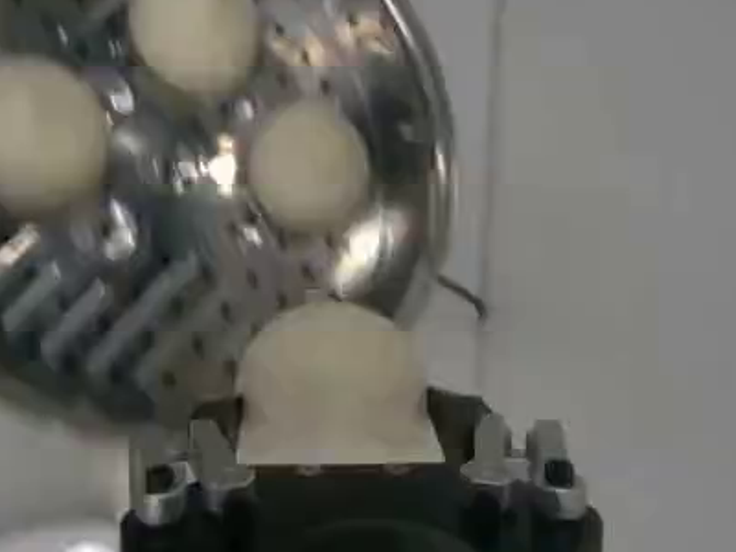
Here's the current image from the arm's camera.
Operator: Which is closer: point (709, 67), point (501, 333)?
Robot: point (501, 333)
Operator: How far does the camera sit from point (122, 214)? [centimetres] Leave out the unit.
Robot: 31.9
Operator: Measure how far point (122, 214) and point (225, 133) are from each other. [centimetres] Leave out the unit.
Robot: 7.9
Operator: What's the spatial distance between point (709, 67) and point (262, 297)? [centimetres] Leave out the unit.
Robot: 69.3
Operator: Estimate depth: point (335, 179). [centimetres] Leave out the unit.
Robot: 33.2
